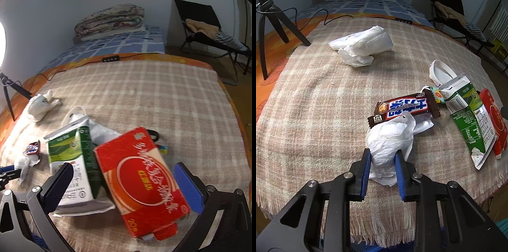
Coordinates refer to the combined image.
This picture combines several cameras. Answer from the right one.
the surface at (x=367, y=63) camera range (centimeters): 16.9
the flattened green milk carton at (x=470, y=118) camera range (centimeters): 14.0
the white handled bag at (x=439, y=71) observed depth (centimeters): 19.0
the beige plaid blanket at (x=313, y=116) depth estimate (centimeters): 13.6
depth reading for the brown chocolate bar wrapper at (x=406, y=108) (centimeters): 13.6
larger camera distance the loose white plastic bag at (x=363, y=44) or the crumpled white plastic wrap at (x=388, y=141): loose white plastic bag
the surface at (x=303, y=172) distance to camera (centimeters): 11.1
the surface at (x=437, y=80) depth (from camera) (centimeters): 17.7
